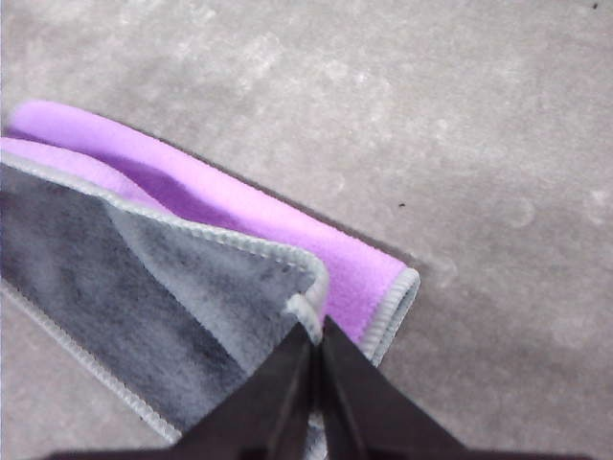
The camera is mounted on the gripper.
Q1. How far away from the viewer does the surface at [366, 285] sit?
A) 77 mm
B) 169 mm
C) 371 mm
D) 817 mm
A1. B

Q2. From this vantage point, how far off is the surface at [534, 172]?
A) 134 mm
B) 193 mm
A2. B

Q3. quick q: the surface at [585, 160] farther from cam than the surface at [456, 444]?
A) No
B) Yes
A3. B

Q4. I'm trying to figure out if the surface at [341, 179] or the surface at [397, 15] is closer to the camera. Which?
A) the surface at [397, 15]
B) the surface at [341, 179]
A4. B

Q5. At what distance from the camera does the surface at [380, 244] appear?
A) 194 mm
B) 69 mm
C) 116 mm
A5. A

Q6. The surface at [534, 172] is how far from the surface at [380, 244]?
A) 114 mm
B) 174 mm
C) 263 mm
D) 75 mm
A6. D

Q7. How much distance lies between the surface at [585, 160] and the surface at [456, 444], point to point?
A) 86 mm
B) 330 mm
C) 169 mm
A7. C

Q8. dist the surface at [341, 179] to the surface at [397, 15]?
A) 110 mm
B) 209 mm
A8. A

